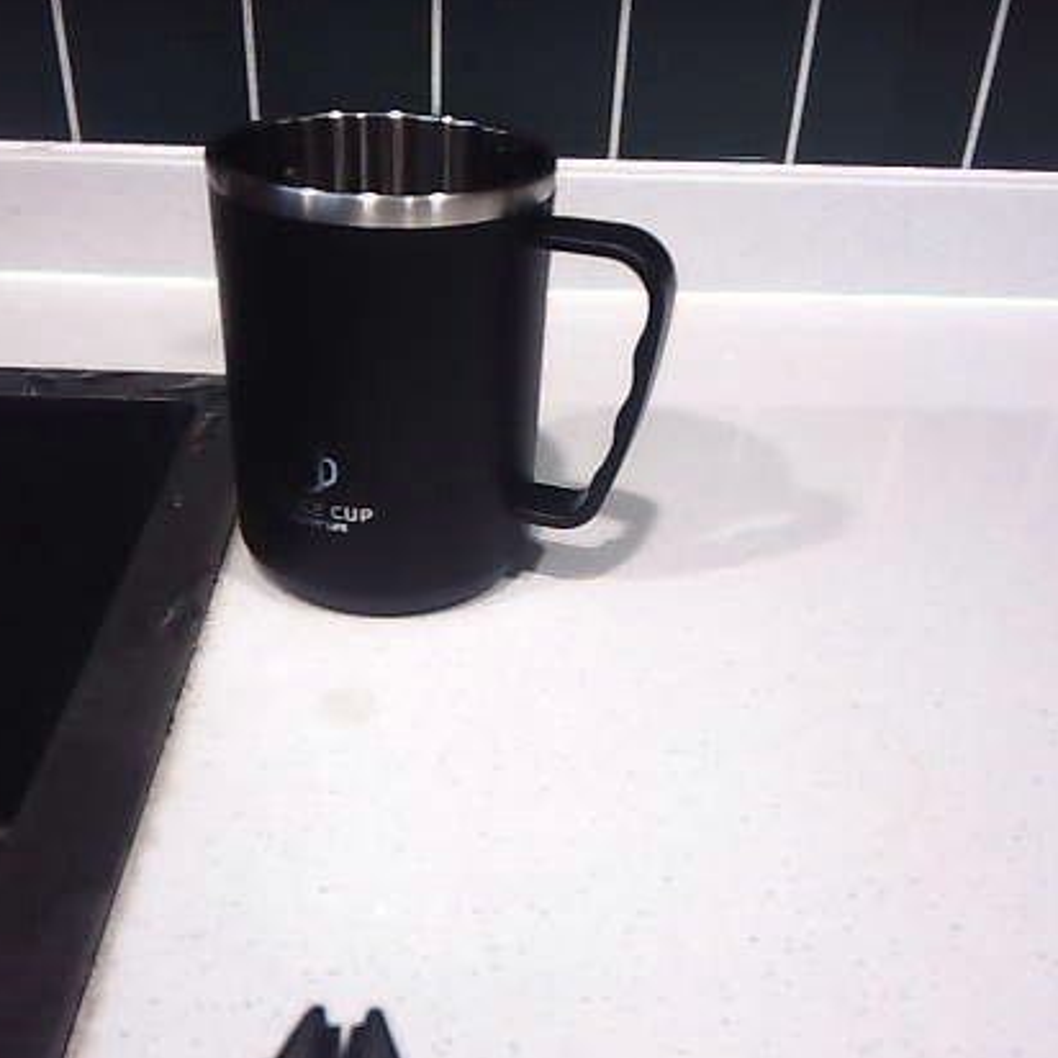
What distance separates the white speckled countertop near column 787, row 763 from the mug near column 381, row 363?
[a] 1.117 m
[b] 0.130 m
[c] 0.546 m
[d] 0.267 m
b
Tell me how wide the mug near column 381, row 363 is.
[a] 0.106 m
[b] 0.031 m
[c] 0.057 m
a
